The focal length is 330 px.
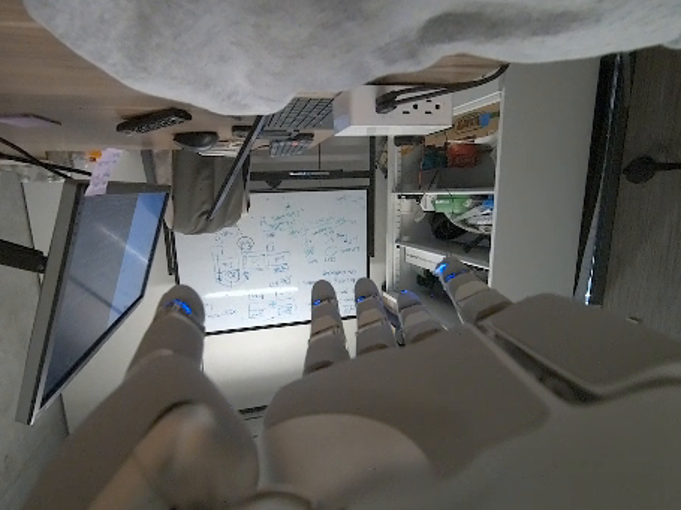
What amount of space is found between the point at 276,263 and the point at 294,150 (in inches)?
40.82

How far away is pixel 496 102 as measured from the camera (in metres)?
1.41

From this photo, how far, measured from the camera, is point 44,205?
1726 mm

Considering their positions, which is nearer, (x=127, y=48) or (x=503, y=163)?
(x=127, y=48)

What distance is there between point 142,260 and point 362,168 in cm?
154.2

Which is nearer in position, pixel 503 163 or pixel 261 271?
pixel 503 163

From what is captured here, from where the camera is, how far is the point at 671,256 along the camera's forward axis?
1295 mm

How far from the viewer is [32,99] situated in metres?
0.42

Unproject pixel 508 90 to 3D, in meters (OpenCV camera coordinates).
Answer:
(0.611, -0.558, 1.325)

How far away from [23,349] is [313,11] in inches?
91.89

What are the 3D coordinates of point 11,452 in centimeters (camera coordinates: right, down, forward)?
(-164.1, 90.5, 145.8)

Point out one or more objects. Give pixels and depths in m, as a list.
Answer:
- grey-white shirt (321, 42): 0.123 m

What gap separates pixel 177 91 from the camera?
0.568 ft

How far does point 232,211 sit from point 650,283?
165.4cm

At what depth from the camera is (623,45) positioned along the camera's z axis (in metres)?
0.14

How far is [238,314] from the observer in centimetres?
198.2

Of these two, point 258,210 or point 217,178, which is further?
point 258,210

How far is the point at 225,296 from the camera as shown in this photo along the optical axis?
1.94m
